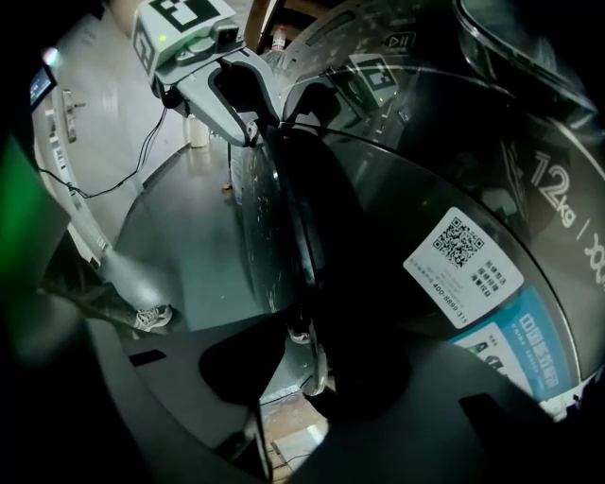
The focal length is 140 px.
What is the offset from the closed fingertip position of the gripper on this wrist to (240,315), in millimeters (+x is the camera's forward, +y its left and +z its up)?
(501, 300, -293)

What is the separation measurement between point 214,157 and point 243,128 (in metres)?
2.96

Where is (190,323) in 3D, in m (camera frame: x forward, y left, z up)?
(0.519, 0.546, -0.386)

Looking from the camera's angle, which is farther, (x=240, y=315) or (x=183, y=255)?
(x=183, y=255)

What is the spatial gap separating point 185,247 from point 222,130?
1.00m

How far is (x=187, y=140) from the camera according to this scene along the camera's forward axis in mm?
2427

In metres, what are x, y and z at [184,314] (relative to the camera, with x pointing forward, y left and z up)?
(0.538, 0.593, -0.352)

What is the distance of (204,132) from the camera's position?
2.55m

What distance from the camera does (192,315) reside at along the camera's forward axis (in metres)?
0.55

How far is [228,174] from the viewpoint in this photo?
1642 millimetres

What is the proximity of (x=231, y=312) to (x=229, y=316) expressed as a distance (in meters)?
0.02

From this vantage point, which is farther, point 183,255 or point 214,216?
point 214,216

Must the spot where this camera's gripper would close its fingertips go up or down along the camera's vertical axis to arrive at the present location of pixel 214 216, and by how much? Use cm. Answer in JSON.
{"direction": "up", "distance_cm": 27.6}

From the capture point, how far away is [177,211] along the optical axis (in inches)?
39.69

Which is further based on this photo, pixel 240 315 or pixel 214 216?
pixel 214 216

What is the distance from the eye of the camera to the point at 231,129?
0.11 m

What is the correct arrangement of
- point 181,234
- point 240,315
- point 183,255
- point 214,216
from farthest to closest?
point 214,216
point 181,234
point 183,255
point 240,315

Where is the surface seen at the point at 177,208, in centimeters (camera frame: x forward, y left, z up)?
(103.2, 117.0, 32.0)

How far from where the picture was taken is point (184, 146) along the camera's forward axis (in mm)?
2357

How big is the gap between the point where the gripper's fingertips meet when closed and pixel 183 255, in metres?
0.99

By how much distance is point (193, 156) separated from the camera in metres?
2.10

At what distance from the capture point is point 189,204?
1.10 metres

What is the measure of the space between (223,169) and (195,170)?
1.475ft

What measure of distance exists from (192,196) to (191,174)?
0.72 m

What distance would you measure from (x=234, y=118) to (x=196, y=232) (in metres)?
1.07

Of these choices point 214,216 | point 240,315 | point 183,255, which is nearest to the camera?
point 240,315
